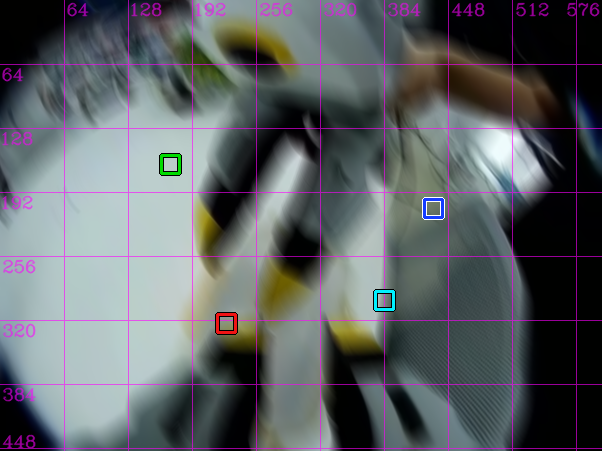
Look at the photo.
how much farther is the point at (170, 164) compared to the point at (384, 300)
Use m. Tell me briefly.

Just about 0.055 metres.

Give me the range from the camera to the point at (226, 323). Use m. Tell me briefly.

0.179 metres from the camera.

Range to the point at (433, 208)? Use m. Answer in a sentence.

Its depth is about 2.014 metres.

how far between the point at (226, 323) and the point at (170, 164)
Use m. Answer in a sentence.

The distance is about 0.293 metres.

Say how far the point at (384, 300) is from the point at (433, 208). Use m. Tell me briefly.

Approximately 2.370 metres.

